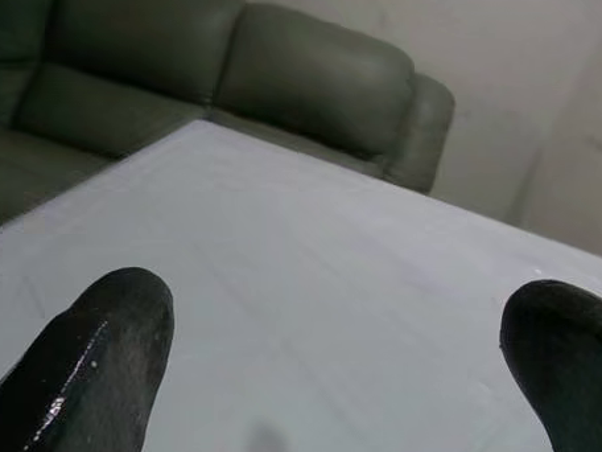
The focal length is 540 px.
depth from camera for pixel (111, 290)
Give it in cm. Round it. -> Pixel (111, 290) sits 9 centimetres from the camera.
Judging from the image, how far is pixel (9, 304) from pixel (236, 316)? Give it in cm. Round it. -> A string stretched from pixel (9, 304) to pixel (236, 316) would measure 12 centimetres.
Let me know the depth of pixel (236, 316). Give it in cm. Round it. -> Looking through the camera, pixel (236, 316) is about 32 centimetres away.
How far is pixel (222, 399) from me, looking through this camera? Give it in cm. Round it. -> Measured from the camera, pixel (222, 399) is 25 centimetres away.
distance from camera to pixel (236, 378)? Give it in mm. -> The depth of pixel (236, 378) is 264 millimetres.
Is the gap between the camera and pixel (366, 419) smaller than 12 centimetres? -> no
